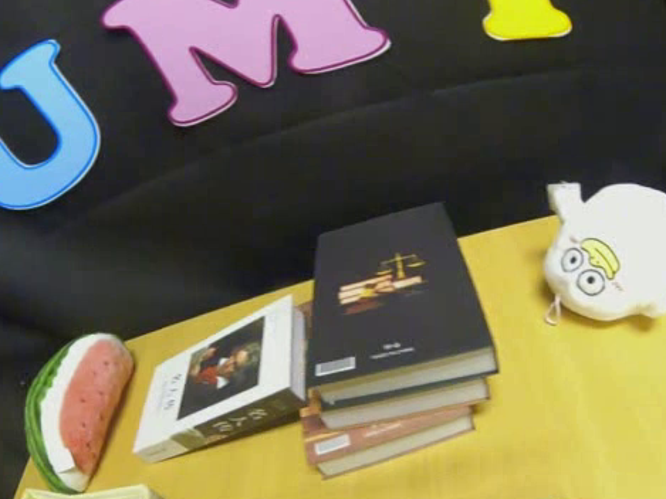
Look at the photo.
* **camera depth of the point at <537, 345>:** 0.467 meters
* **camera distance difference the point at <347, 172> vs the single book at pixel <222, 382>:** 0.235 meters
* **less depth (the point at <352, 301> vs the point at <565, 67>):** the point at <352, 301>
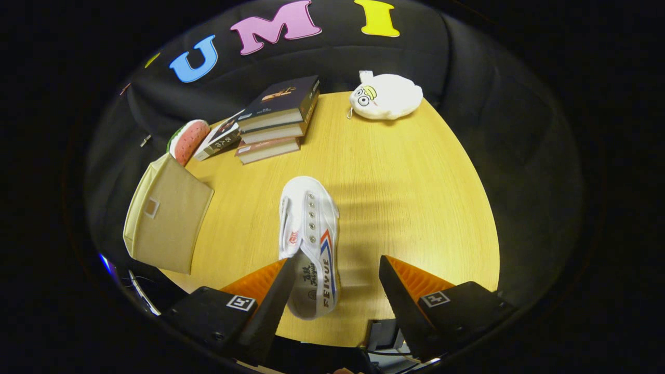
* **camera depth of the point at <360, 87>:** 0.365 meters
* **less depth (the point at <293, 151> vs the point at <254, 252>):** the point at <254, 252>
